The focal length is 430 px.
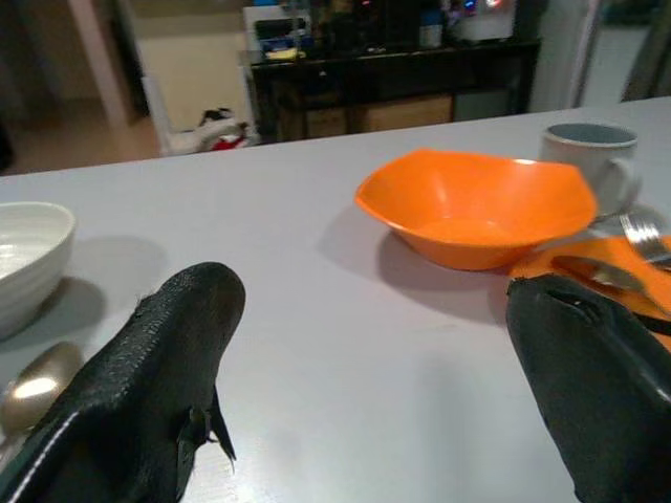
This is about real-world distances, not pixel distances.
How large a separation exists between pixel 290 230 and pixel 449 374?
0.711 feet

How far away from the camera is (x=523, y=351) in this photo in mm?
95

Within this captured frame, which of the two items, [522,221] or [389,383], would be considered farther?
[522,221]

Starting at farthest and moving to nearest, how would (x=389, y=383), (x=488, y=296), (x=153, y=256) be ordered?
(x=153, y=256) → (x=488, y=296) → (x=389, y=383)

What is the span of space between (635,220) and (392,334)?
0.762 feet

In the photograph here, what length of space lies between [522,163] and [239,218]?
27.5 centimetres

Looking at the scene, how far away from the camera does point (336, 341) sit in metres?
0.27

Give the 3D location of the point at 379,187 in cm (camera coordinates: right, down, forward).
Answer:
(3.5, -5.5, 36.5)

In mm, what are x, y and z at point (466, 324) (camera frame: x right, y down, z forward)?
(83, 47, 277)

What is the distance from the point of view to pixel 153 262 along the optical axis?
368mm

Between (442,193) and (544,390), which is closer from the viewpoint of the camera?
(544,390)

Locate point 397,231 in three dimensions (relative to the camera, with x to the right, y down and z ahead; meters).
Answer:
(0.042, -0.015, 0.300)

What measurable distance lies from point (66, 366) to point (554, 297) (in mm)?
267

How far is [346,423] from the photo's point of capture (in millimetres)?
217

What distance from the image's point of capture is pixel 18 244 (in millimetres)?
333

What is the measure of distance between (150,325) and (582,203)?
1.092 feet

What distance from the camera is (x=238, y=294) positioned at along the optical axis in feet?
0.33

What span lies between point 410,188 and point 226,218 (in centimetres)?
18.7

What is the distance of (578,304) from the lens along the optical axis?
0.255ft

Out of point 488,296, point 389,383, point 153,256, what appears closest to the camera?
point 389,383

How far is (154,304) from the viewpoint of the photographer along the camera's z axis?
0.245 feet

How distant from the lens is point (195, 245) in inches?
15.41

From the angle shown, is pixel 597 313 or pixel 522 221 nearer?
pixel 597 313
